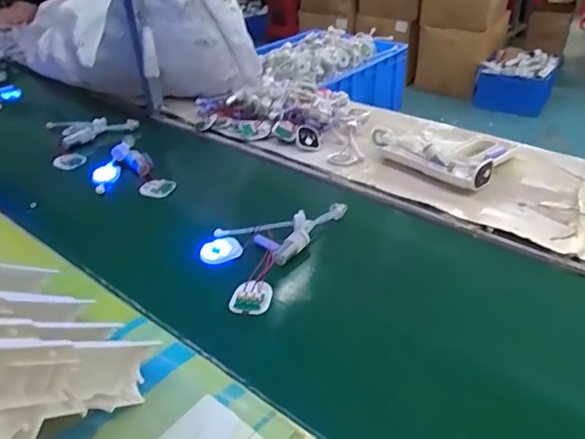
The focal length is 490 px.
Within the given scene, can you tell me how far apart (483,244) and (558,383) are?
214 millimetres

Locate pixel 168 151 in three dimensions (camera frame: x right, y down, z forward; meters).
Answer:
(-0.310, -0.172, 1.254)

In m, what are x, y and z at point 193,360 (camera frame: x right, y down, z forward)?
(-0.107, 0.153, 0.541)

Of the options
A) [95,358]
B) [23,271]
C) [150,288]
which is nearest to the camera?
[95,358]

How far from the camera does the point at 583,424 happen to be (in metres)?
0.639

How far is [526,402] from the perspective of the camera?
2.193 ft

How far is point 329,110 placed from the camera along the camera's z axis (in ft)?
3.497

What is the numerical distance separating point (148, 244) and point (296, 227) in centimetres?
89.1

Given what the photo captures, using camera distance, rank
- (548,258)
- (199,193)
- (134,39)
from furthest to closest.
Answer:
(199,193) > (134,39) > (548,258)

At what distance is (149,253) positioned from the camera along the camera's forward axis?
1.528 m

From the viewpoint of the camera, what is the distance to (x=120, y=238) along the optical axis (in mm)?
1471

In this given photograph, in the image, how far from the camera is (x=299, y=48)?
145.5 cm

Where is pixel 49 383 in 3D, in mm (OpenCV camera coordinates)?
(-207, 140, 433)

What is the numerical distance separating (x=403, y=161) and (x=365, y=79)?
657mm

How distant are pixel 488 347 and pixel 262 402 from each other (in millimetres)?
367

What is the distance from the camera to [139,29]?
103.9 centimetres

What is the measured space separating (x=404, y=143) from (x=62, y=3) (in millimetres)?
1105

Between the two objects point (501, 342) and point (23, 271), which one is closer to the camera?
point (23, 271)

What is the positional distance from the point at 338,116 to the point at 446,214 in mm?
395

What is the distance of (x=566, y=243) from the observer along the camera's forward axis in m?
0.685

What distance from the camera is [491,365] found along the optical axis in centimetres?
68.8

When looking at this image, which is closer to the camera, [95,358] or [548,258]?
[95,358]

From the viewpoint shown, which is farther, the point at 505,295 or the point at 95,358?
the point at 505,295
